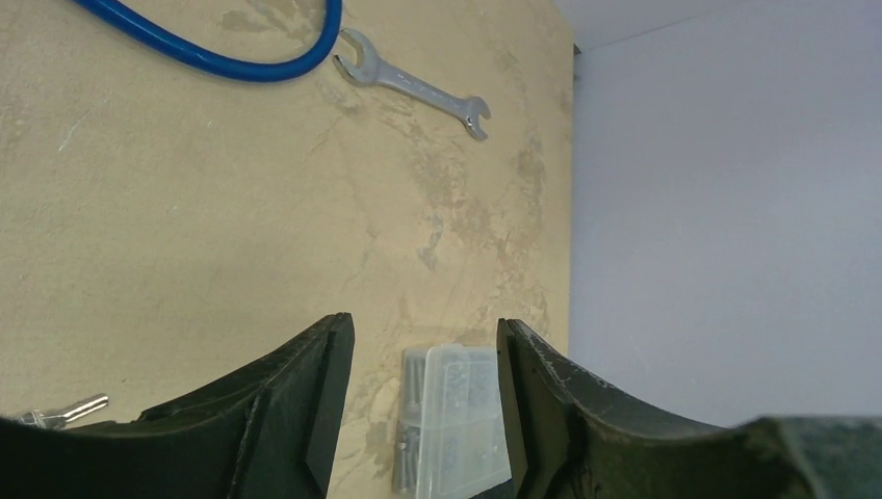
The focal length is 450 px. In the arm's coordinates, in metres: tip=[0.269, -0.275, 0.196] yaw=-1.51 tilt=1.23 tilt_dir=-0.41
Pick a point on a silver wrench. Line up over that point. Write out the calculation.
Silver wrench: at (365, 73)
Where the gripper would land: (181, 323)
Error right in the picture ≈ 0.117 m
Error up in the picture ≈ 0.207 m
Picture right, in the arm's axes = (cos(yaw), sin(yaw)) = (cos(-1.51), sin(-1.51)) = (0.061, -0.998)
Picture up, in the arm's axes = (-sin(yaw), cos(yaw)) = (0.998, 0.061)
Move = error right × picture right + error up × picture up = 0.117 × (0.061, -0.998) + 0.207 × (0.998, 0.061) = (0.214, -0.104) m
Goal = tip + move = (0.269, -0.275) + (0.214, -0.104) = (0.483, -0.379) m
Distance to move = √(0.214² + (-0.104)²) = 0.238 m
Lined up before moving (within 0.02 m)? 0.238 ≥ 0.02, so no
